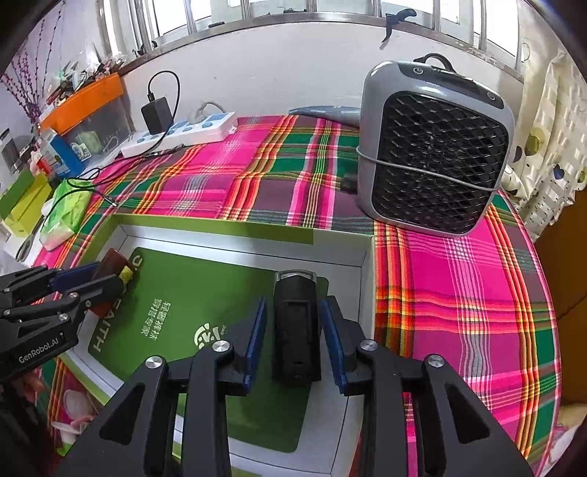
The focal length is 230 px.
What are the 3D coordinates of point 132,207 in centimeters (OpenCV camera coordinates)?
(-20.3, -4.9, 23.2)

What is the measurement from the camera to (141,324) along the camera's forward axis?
138 millimetres

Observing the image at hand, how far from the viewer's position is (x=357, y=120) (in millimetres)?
291

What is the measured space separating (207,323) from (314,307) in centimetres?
7.3

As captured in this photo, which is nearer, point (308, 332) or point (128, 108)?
point (308, 332)

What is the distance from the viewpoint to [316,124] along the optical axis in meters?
0.33

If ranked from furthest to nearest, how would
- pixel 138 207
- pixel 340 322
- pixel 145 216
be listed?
pixel 138 207
pixel 145 216
pixel 340 322

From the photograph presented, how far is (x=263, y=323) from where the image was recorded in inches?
4.00

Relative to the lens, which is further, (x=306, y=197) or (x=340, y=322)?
(x=306, y=197)

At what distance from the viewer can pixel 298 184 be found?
213 millimetres

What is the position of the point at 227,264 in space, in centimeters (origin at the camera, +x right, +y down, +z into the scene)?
(-4.9, 1.4, 16.7)

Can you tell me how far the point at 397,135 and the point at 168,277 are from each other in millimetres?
195

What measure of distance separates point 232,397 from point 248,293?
71mm

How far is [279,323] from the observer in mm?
117

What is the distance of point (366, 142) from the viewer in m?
0.14

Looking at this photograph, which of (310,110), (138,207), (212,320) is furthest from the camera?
(310,110)

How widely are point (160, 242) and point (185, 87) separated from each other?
0.47 m

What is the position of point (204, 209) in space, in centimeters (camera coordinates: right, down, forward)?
(-8.8, -3.7, 21.3)

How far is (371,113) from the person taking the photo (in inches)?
4.73

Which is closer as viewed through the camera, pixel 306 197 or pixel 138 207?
pixel 306 197

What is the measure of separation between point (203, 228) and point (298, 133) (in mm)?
231

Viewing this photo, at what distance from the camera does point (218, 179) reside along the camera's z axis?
231 millimetres

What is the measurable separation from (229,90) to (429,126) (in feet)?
1.62
